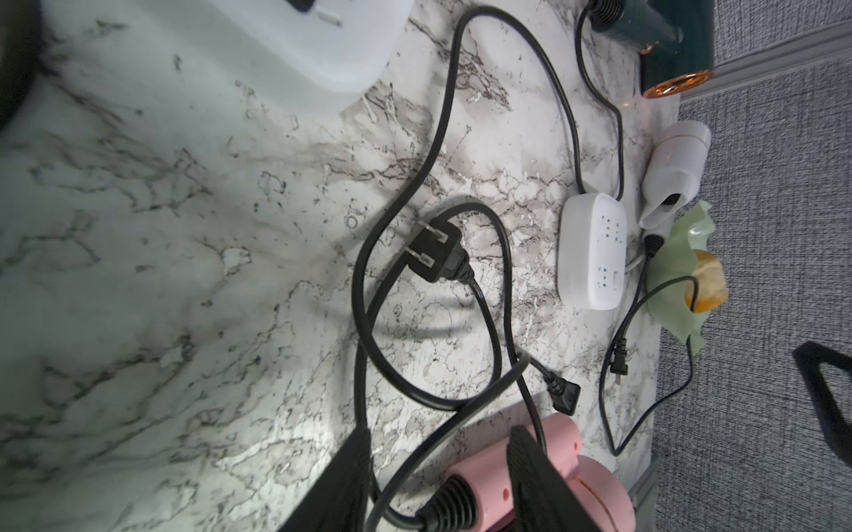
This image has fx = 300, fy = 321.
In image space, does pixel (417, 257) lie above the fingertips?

yes

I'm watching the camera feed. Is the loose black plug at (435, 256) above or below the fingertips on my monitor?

above

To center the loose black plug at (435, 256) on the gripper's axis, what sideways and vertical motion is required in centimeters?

right 0.0; up 3.2

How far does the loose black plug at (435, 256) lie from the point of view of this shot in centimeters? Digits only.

13.8

